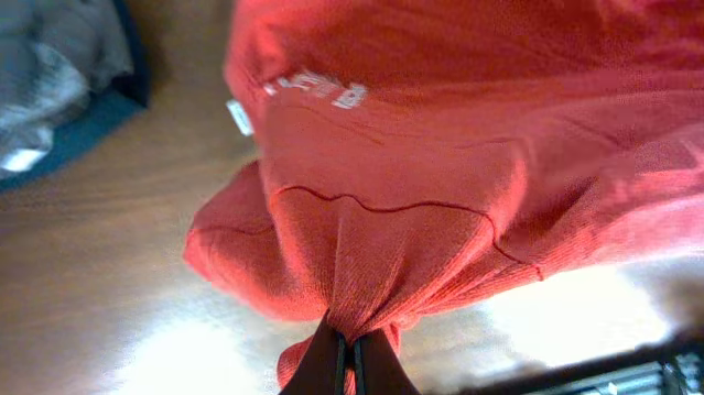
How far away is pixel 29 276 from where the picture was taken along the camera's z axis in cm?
37.6

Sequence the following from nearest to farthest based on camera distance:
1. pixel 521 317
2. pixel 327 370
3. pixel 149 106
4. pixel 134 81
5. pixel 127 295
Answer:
pixel 327 370 → pixel 134 81 → pixel 149 106 → pixel 127 295 → pixel 521 317

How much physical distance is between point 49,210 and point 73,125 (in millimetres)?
116

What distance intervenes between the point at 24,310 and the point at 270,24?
39.7 cm

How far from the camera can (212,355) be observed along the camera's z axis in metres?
0.405

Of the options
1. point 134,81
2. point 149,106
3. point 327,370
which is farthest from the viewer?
point 149,106

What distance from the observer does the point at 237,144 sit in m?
0.366

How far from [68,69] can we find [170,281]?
0.223 metres

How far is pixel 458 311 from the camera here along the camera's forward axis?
41.5 cm

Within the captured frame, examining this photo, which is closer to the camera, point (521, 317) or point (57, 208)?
point (57, 208)

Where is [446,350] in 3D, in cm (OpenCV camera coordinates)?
(11.3, 18.2, 42.3)

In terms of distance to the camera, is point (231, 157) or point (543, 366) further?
point (543, 366)

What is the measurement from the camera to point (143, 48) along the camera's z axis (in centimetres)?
33.7

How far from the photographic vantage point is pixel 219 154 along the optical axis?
36.7cm

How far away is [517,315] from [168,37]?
1.581 ft

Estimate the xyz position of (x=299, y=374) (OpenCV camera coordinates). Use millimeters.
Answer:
(-9, 31, 61)

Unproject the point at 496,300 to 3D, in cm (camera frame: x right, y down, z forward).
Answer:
(16.9, 12.1, 41.6)

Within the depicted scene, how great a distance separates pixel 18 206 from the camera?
14.26 inches

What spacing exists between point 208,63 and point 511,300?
42.0 cm

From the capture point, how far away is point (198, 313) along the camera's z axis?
39.5 centimetres

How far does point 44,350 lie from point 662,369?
0.719m

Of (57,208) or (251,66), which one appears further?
(57,208)

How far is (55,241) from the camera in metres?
0.371
